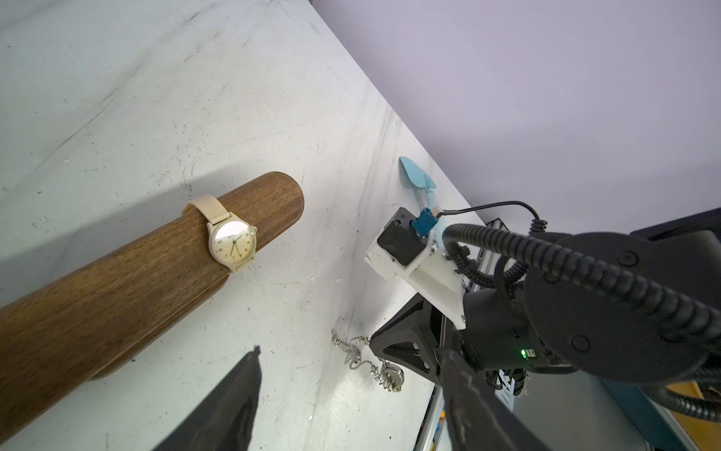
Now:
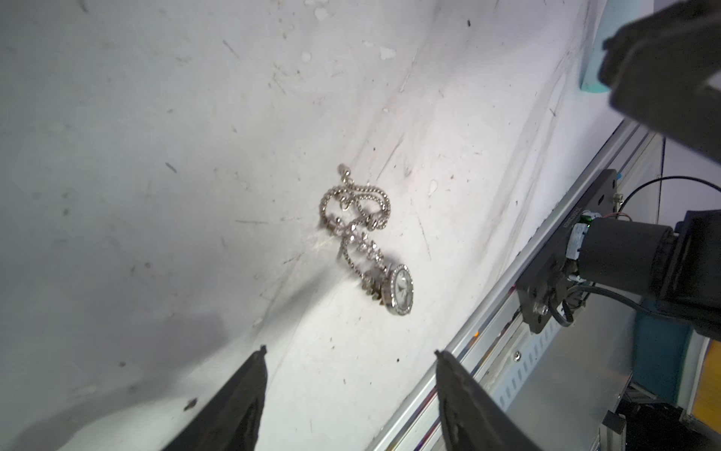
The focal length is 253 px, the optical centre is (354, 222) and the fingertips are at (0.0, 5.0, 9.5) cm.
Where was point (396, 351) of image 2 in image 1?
[387, 430]
